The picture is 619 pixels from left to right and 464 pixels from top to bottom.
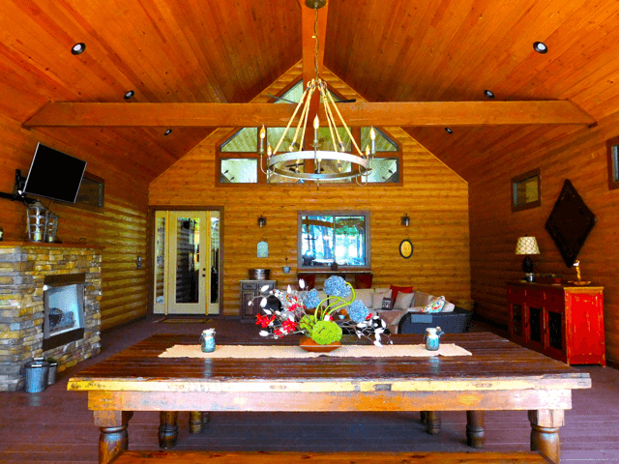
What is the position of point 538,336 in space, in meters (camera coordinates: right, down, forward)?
(2.88, 1.32, 5.52)

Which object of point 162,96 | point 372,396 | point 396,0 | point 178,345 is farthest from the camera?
point 162,96

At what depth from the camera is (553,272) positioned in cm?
598

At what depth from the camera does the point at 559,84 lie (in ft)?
16.0

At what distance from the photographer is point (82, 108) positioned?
5.20 metres

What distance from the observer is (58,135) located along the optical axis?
571cm

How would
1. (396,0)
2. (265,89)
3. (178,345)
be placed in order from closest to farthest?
(178,345) → (396,0) → (265,89)

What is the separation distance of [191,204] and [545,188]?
6.39 m

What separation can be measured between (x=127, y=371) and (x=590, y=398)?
3.83 meters

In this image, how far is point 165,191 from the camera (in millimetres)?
8969

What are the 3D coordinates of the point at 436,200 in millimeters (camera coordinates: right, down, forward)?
(2624, -649, 9055)

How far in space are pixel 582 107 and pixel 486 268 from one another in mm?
3805

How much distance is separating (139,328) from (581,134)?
7.30 metres

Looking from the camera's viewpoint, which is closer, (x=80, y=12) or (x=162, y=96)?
(x=80, y=12)

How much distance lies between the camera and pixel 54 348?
466 cm

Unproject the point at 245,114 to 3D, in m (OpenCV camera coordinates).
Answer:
(-0.80, -1.47, 5.48)

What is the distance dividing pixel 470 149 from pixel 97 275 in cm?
622

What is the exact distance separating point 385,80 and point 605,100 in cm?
346

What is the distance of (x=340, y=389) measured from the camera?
1.90m

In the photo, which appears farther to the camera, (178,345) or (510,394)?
(178,345)

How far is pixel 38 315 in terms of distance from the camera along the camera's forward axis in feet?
14.5

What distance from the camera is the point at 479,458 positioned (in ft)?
6.24
